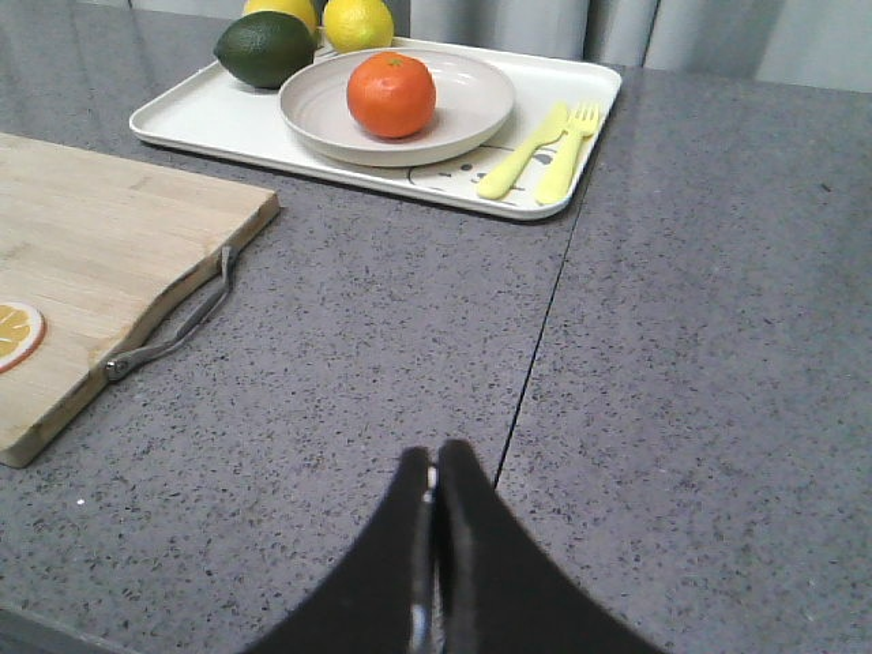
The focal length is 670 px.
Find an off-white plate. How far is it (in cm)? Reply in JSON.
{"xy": [473, 91], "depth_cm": 62.2}
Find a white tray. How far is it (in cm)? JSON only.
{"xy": [210, 115], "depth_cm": 59.8}
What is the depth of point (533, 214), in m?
0.462
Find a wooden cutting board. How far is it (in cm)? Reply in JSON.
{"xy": [111, 239], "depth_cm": 43.4}
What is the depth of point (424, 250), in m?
0.449
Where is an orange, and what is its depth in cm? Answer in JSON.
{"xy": [391, 89], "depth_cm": 51.6}
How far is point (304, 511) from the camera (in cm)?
30.1
